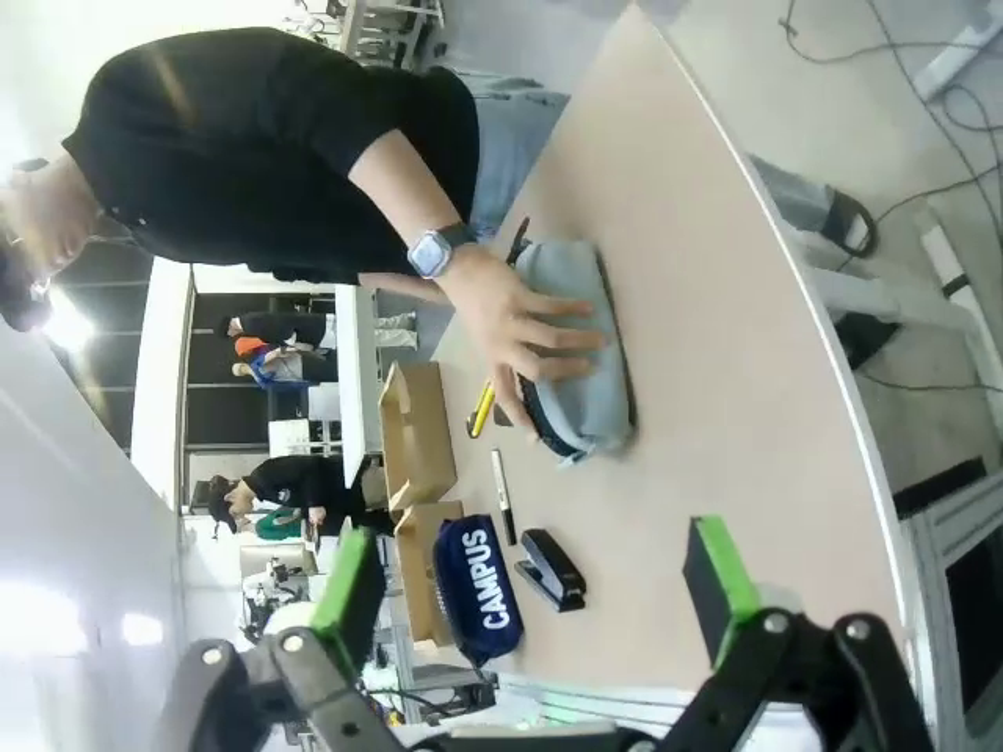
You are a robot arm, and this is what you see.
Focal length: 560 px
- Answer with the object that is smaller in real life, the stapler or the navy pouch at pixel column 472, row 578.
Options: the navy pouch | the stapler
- the stapler
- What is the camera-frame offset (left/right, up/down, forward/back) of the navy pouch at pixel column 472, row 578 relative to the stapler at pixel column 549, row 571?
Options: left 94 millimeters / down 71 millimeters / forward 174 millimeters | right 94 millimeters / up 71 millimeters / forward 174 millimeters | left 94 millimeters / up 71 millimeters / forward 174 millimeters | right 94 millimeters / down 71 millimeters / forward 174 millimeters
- left 94 millimeters / down 71 millimeters / forward 174 millimeters
